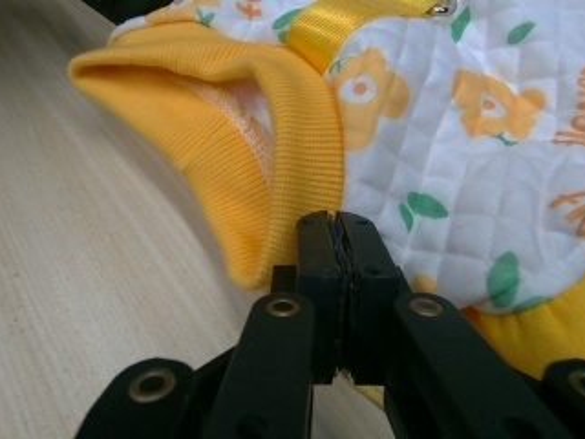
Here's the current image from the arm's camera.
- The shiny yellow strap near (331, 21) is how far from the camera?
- Estimated at 4.2 in.
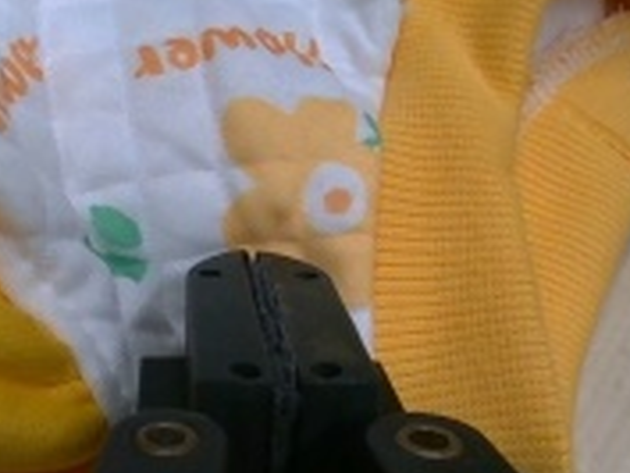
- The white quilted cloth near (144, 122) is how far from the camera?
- Estimated at 3.7 in.
